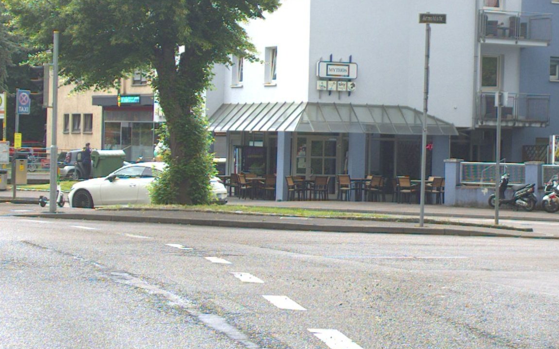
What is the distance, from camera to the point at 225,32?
38.8 metres

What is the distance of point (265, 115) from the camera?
195 feet

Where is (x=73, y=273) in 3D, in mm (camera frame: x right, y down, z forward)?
(-2378, 1130, 19239)

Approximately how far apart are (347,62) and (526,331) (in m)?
42.5

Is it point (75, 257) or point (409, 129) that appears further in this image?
point (409, 129)

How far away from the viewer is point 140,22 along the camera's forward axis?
3938cm

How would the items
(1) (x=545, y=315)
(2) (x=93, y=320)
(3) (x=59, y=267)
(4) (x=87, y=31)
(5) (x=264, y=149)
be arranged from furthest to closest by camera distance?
(5) (x=264, y=149)
(4) (x=87, y=31)
(3) (x=59, y=267)
(1) (x=545, y=315)
(2) (x=93, y=320)

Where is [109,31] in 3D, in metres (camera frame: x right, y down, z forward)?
(-3.85, -3.20, 37.68)

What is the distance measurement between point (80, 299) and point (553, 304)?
488 centimetres

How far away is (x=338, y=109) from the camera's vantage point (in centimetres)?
5647

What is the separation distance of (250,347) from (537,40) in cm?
4766

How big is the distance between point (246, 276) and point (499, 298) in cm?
312

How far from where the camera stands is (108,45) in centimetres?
3891

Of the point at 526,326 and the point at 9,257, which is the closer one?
the point at 526,326

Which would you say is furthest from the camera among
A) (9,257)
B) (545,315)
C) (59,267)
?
(9,257)

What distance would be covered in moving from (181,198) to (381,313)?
2350cm

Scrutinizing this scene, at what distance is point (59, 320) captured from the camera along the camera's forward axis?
14.2 m

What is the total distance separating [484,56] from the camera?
2294 inches

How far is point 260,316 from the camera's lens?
14967mm

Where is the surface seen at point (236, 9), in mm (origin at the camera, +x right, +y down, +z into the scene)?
(-1007, -3834, 39007)

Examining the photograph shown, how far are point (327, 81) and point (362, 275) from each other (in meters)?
36.4

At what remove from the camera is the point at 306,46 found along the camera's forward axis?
57602mm

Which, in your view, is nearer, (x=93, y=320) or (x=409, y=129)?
(x=93, y=320)
